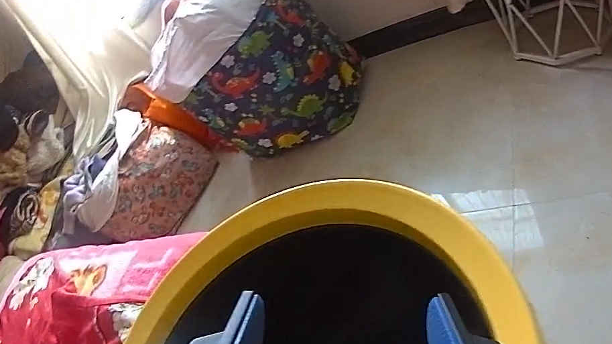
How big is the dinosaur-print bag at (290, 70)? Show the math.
Actual size ≈ 50.0 cm
Opposite edges: (243, 151), (321, 20)
Apparent size = √((321 - 243)² + (151 - 20)²) = 152 px
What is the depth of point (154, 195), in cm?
141.5
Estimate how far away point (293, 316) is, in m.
0.309
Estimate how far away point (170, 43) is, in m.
1.012
